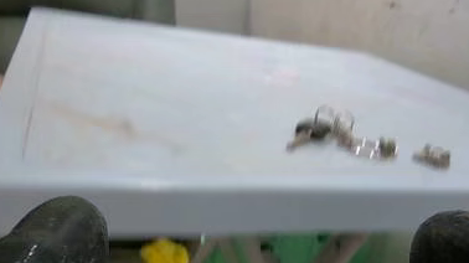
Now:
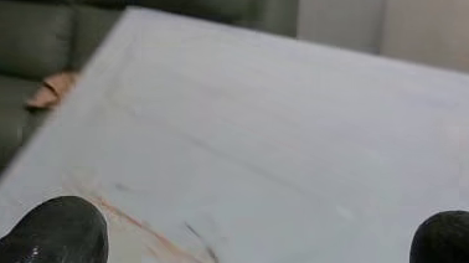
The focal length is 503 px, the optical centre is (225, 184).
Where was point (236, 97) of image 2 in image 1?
[129, 61]
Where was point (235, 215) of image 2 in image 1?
[138, 112]
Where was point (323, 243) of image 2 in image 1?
[190, 121]
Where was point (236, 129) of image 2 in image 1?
[132, 77]
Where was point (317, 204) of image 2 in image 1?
[187, 107]
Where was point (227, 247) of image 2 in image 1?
[135, 123]
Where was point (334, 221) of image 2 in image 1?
[197, 113]
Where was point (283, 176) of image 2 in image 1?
[166, 97]
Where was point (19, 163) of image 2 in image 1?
out of view
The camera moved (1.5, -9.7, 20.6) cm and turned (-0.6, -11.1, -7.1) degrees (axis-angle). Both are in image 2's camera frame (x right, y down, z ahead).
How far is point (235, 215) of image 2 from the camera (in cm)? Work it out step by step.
In image 1: (138, 112)
Lens distortion: small
Without the rotation = (138, 112) rotated by (0.6, 11.1, 7.1) degrees = (246, 103)
Disparity in y = 103 - 215 = -112 px
Pixels from centre = 103 - 184 = -81 px
Depth = (focal length * move down - pixels from centre * move ahead) / disparity = (503 * (-9.7) - (-81) * 20.6) / (-112) = (-4879.1 - (-1668.6)) / (-112) = -3210.5 / (-112) = 28.7 cm
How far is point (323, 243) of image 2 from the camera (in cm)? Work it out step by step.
In image 1: (190, 121)
Lens distortion: small
Without the rotation = (190, 121) rotated by (0.6, 11.1, 7.1) degrees = (296, 117)
Disparity in y = 117 - 243 = -126 px
Pixels from centre = 117 - 184 = -67 px
Depth = (focal length * move down - pixels from centre * move ahead) / disparity = (503 * (-9.7) - (-67) * 20.6) / (-126) = (-4879.1 - (-1380.2)) / (-126) = -3498.9 / (-126) = 27.8 cm
